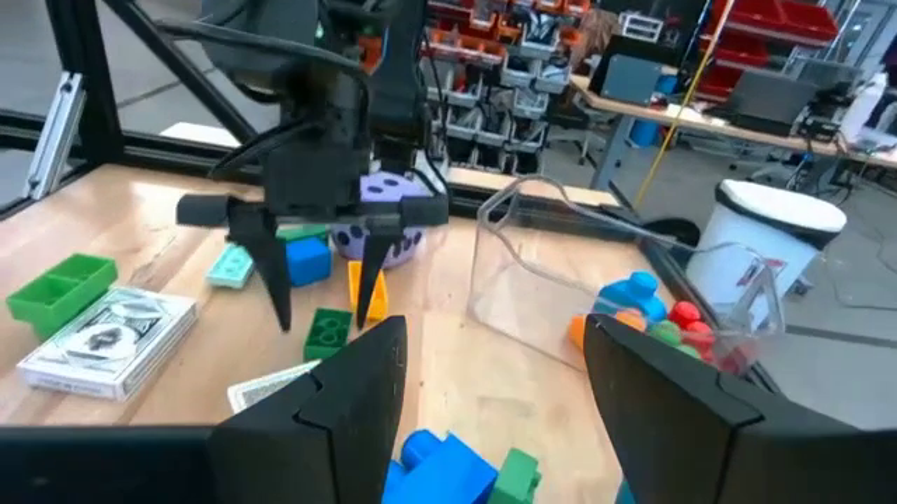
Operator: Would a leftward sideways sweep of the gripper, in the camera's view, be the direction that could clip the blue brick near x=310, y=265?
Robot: Yes
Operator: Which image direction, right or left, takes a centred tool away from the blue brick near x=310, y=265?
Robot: Right
